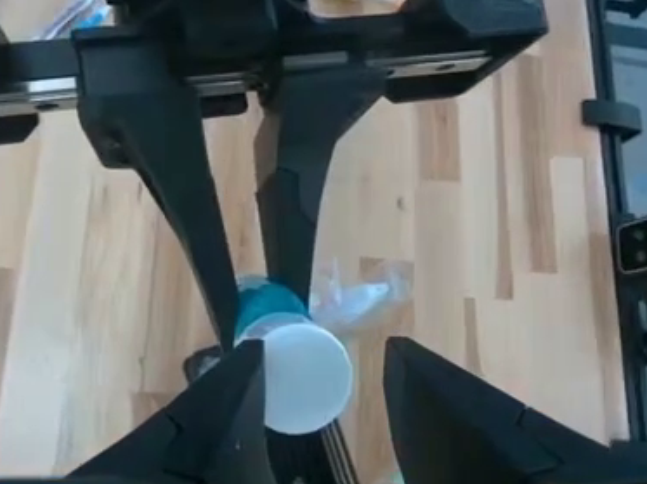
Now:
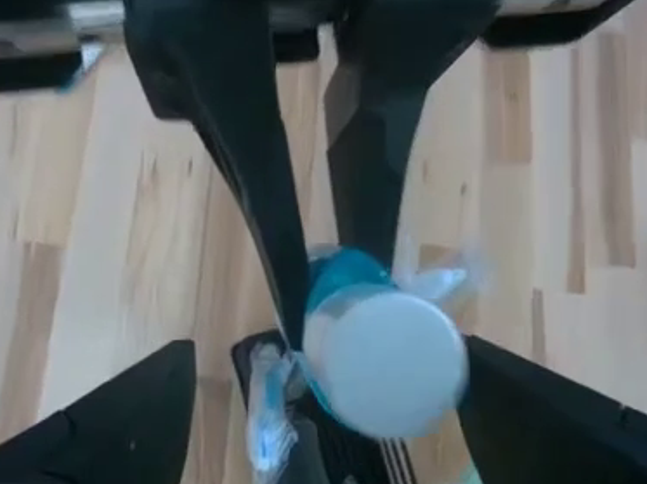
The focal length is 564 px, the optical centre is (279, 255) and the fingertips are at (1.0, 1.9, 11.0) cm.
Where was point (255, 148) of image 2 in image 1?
[193, 194]
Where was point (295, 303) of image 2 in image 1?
[228, 326]
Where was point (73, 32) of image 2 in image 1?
[32, 102]
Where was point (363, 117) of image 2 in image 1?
[281, 171]
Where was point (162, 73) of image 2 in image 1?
[110, 140]
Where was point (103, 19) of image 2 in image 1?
[58, 93]
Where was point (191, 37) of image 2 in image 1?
[136, 103]
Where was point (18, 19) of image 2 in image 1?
out of view
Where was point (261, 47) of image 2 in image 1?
[191, 115]
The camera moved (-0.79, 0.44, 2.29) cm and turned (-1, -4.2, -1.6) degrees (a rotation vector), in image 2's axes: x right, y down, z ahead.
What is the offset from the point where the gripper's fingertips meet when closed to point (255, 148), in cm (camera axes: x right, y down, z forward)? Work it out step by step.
In image 1: (193, 194)
Lens distortion: small
With the camera's turn undone = (193, 194) rotated by (1, 4.2, 1.6) degrees = (237, 183)
Disparity in y = 183 - 148 = 35 px
Pixels from centre = 183 - 255 = -72 px
Depth = (focal length * move down - pixels from centre * move ahead) / disparity = (564 * 0.44 - (-72) * 2.29) / 35 = (248.16 - (-164.88)) / 35 = 413.04 / 35 = 11.8 cm
Right of the camera = (x - centre x) * depth / focal length = (255 - 279) * 11.8 / 564 = -0.5 cm
Down from the camera = (y - centre y) * depth / focal length = (148 - 255) * 11.8 / 564 = -2.2 cm
Offset = (right, down, depth) - fingertips = (-0.5, -2.2, 11.8) - (1.0, 1.9, 11.0) = (-1.5, -4.1, 0.8) cm
Between the fingers? no
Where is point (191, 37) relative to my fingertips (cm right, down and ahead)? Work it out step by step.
In image 1: (136, 103)
Lens distortion: small
With the camera's turn undone = (136, 103) rotated by (1, 4.2, 1.6) degrees = (183, 91)
Disparity in y = 91 - 37 = 54 px
Pixels from centre = 91 - 255 = -164 px
Depth = (focal length * move down - pixels from centre * move ahead) / disparity = (564 * 0.44 - (-164) * 2.29) / 54 = (248.16 - (-375.56)) / 54 = 623.72 / 54 = 11.6 cm
Right of the camera = (x - centre x) * depth / focal length = (191 - 279) * 11.6 / 564 = -1.8 cm
Down from the camera = (y - centre y) * depth / focal length = (37 - 255) * 11.6 / 564 = -4.5 cm
Offset = (right, down, depth) - fingertips = (-1.8, -4.5, 11.6) - (1.0, 1.9, 11.0) = (-2.8, -6.4, 0.6) cm
Between the fingers? no
